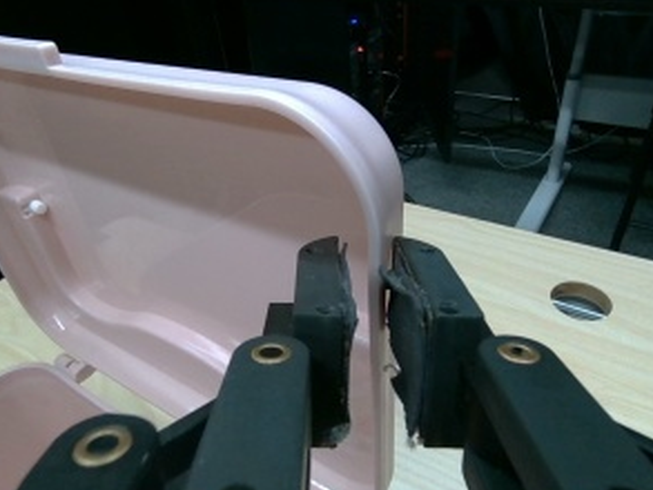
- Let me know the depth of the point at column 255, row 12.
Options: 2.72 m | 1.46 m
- 1.46 m
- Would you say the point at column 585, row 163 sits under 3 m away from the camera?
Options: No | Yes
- Yes
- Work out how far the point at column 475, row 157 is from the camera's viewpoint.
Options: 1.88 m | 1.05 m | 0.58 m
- 1.88 m
